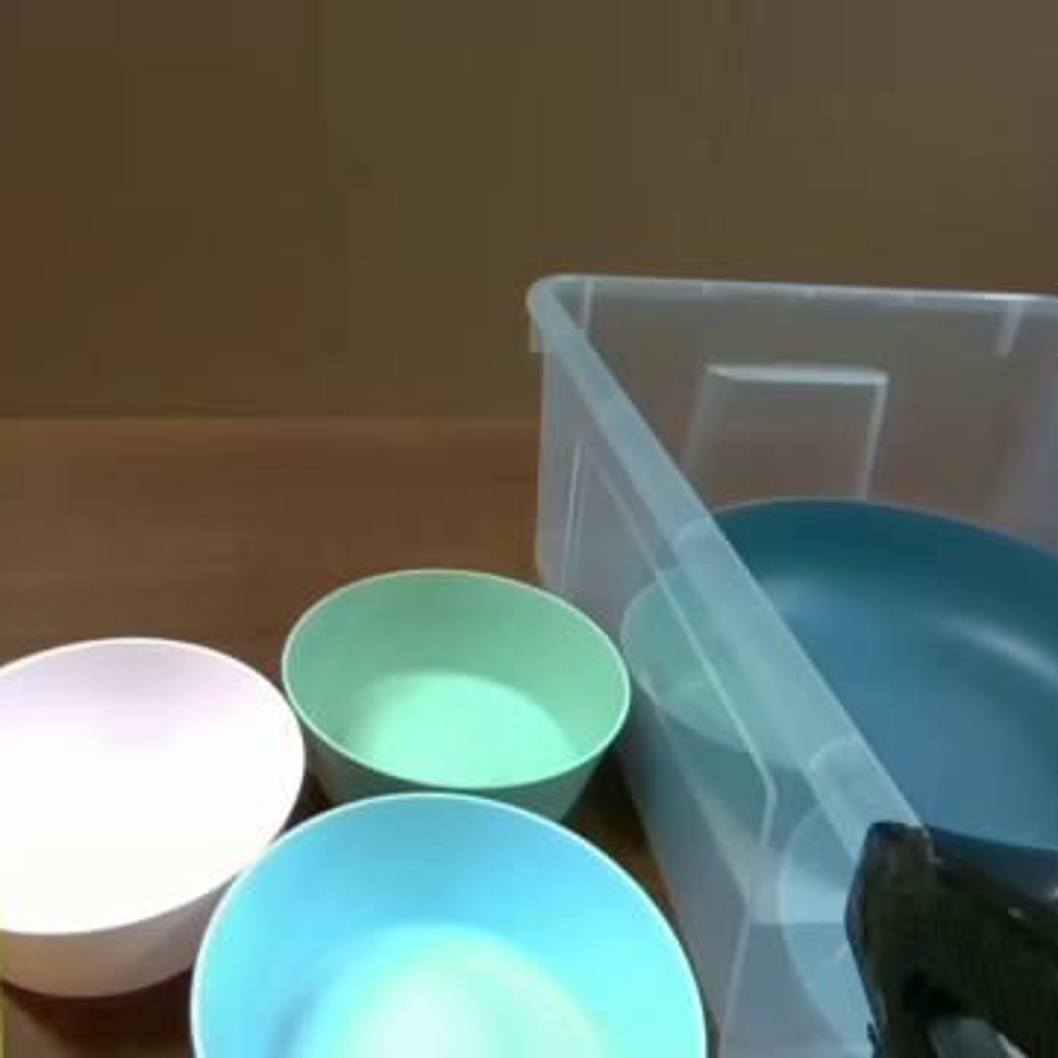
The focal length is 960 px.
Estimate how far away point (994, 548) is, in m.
0.397
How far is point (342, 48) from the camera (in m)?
0.514
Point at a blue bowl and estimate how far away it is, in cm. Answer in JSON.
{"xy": [433, 930], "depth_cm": 27.8}
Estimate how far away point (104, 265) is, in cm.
55.5
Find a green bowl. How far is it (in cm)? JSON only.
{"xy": [459, 689], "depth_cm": 38.3}
